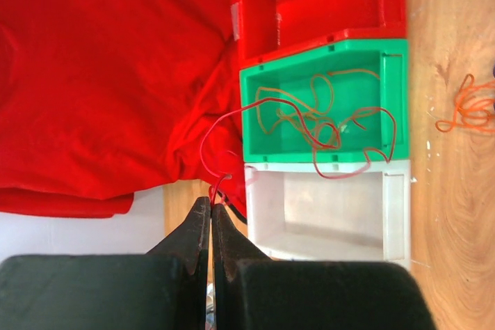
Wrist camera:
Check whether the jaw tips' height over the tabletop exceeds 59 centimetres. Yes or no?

no

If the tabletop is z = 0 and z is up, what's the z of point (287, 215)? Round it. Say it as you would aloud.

zero centimetres

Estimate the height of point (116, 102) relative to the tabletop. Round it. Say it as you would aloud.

seventeen centimetres

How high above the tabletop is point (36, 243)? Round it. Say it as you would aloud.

twenty-six centimetres

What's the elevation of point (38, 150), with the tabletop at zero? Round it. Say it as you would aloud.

twenty-seven centimetres

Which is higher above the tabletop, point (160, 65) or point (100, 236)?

point (100, 236)

